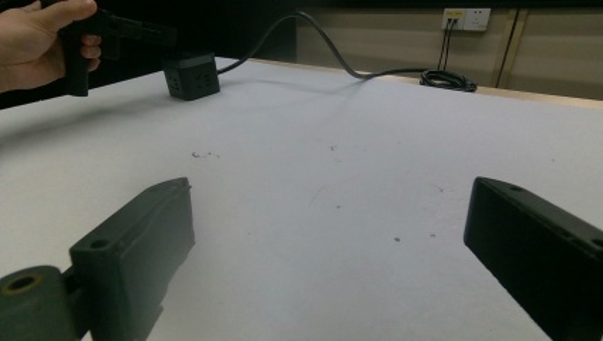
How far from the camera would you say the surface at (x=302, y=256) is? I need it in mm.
180 millimeters

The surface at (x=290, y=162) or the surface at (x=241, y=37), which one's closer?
the surface at (x=290, y=162)

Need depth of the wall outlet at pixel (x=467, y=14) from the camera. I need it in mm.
1260 millimeters

